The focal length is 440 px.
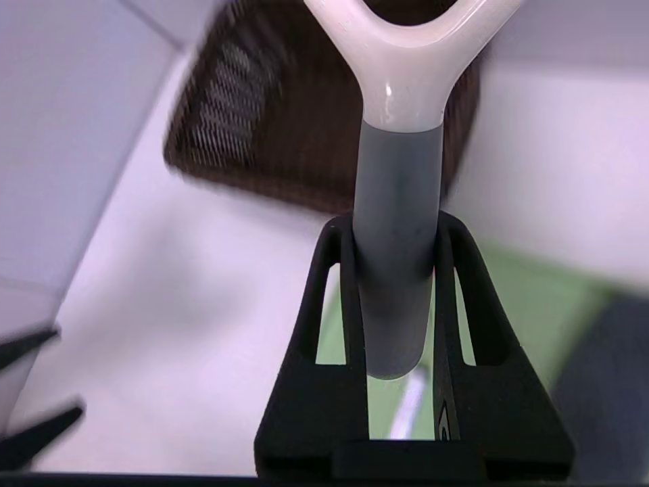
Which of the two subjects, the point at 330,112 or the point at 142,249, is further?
the point at 142,249

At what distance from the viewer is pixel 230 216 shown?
526 millimetres

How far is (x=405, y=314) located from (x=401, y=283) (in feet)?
0.040

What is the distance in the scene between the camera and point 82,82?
58.2 cm

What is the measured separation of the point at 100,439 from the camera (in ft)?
1.626

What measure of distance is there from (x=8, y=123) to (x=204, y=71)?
0.252 metres

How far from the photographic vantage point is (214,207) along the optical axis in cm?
54.3

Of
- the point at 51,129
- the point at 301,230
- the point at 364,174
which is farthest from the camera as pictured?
the point at 51,129

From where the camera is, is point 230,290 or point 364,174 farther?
point 230,290

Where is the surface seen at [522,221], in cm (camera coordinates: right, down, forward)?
(16.4, -1.8, 35.4)

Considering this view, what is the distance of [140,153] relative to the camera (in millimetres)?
660

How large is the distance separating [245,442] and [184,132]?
31.5cm

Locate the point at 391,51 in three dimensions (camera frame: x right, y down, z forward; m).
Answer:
(0.014, -0.039, 0.090)

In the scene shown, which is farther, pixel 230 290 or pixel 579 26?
pixel 230 290

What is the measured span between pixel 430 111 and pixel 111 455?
0.526 m

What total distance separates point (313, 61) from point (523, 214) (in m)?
0.302

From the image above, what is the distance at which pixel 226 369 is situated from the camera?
450 mm

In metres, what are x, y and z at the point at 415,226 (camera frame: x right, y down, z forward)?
(0.023, -0.004, 0.111)

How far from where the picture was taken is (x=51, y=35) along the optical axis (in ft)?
1.772

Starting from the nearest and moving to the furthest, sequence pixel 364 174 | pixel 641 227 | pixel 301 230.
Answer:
1. pixel 364 174
2. pixel 641 227
3. pixel 301 230

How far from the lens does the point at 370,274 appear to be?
4.76 inches

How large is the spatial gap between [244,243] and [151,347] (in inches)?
6.28

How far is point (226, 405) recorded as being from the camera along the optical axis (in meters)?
0.435
